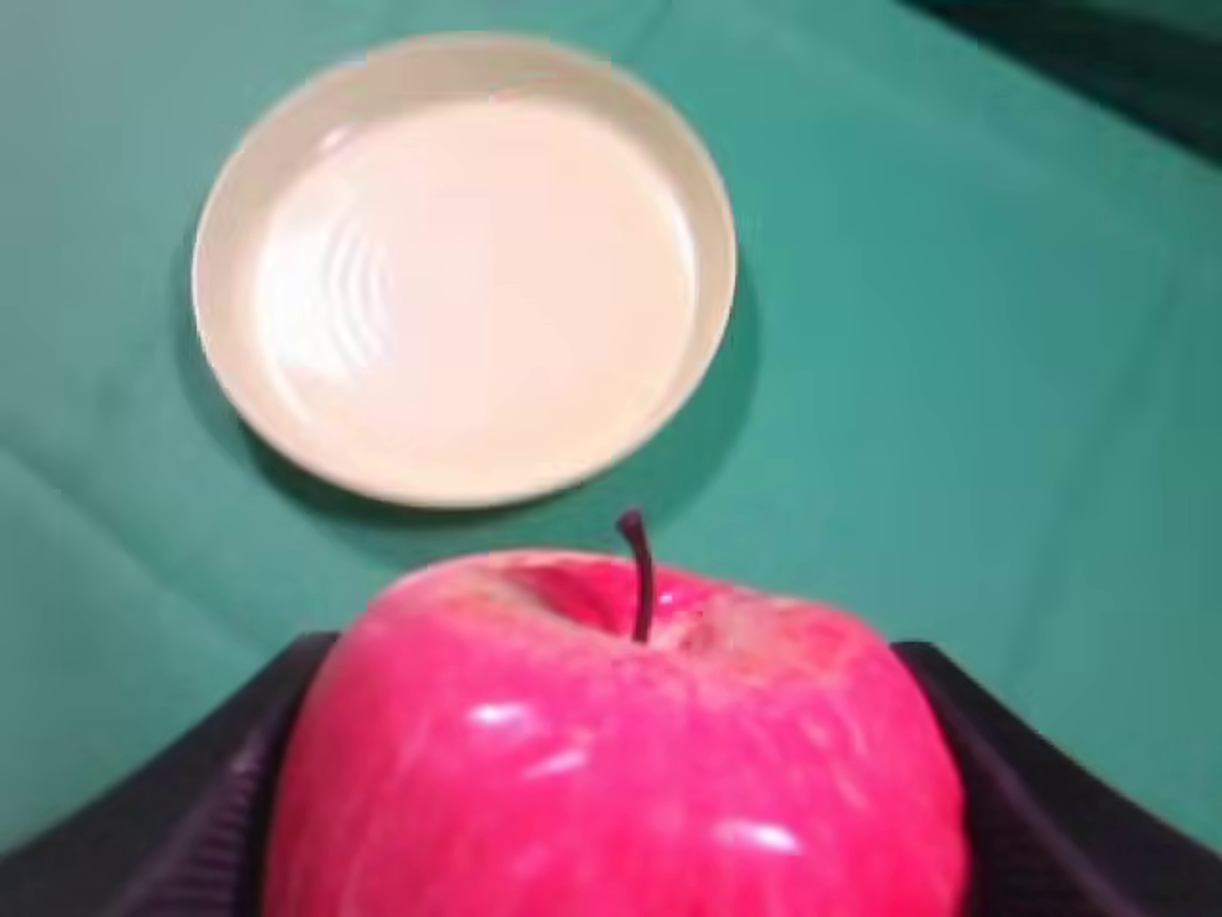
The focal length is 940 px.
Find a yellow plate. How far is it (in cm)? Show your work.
Pixel: (468, 270)
Edge pixels: (191, 270), (734, 270)
Apparent size = 734 - 191 = 543 px
Real size ≈ 18.1 cm
Depth = focal length · real size / apparent size = 940 · 18.1 / 543 = 31.3 cm
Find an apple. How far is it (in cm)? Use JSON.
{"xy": [621, 753], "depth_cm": 7.3}
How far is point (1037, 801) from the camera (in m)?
0.082
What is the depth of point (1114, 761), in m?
0.281
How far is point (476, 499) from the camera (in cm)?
29.2
